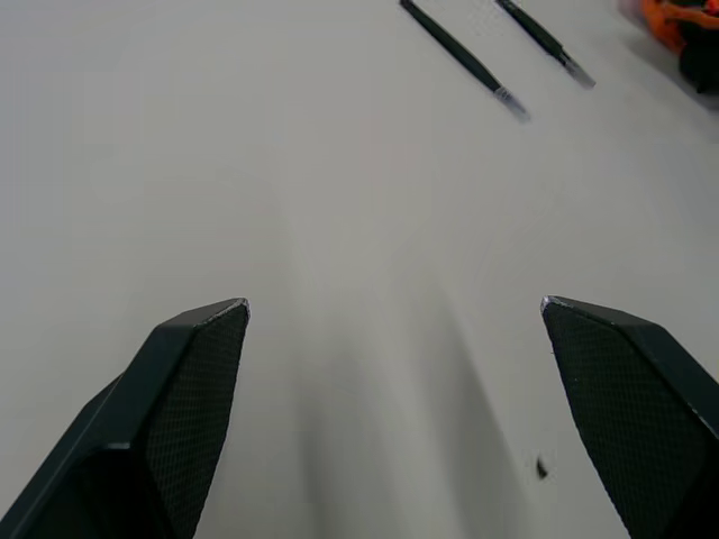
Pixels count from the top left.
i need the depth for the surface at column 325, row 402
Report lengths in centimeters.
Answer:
12.4 cm.
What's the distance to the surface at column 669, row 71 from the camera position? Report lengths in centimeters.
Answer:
24.5 cm.
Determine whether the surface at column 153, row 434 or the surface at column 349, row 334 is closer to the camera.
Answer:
The surface at column 153, row 434.
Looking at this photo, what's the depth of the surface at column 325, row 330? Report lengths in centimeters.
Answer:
13.7 cm.
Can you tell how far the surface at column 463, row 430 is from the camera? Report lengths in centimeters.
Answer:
12.4 cm.
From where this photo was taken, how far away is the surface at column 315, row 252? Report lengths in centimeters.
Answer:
15.4 cm.
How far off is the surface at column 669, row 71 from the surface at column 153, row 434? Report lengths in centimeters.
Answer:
30.6 cm.
